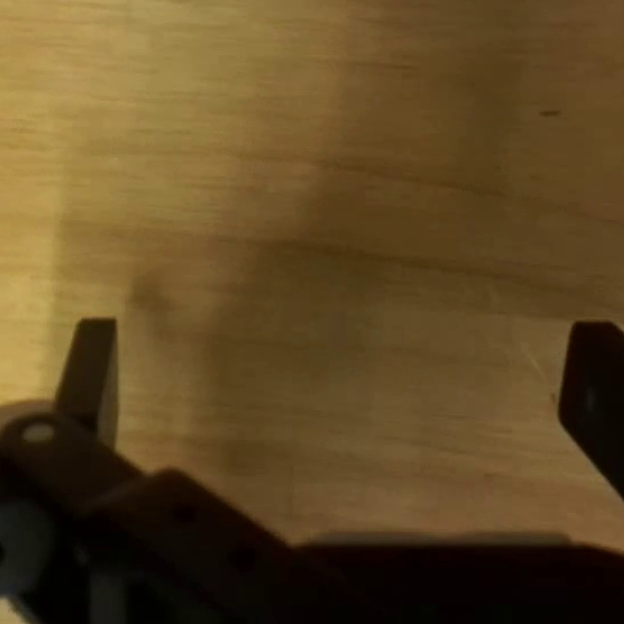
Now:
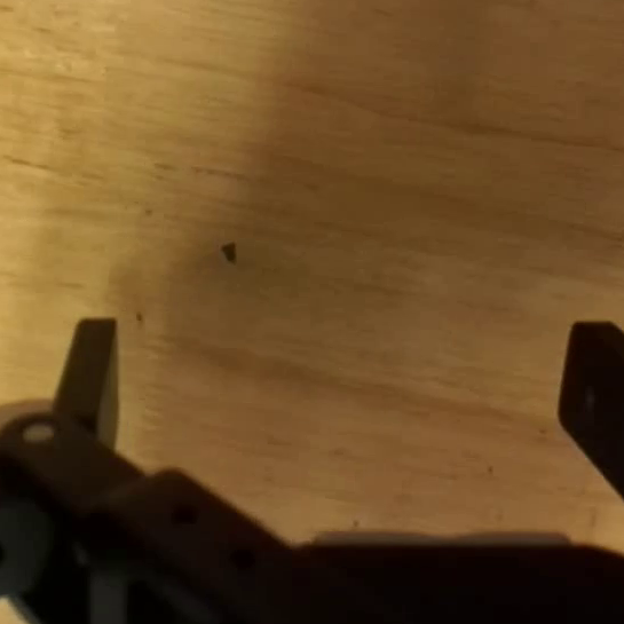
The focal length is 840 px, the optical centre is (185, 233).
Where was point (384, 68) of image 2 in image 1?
[0, 101]
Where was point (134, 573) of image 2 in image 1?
on the gripper
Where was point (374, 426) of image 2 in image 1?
hidden
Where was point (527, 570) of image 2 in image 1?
on the gripper
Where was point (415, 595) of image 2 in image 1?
on the gripper
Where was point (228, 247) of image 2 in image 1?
out of view
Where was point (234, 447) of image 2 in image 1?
out of view
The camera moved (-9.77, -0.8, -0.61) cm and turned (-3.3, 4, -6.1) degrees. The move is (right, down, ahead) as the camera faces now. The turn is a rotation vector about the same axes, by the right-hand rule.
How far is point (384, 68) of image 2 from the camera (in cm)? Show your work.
In image 1: (0, 101)
Lens distortion: small
Corrected for the turn = (0, 101) rotated by (3.3, -4, 6.1) degrees = (-47, 25)
Shift in x = -47 - 384 = -431 px
Pixels from centre = -47 - 185 = -232 px
Depth = (focal length · move right - pixels from centre · move ahead) / shift = (840 · (-9.77) - (-232) · (-0.61)) / (-431) = (-8206.8 - 141.52) / (-431) = -8348.32 / (-431) = 19.4 cm
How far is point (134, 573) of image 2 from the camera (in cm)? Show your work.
In image 1: it moves with the camera, so can't triangulate
Depth ≈ 8.9 cm
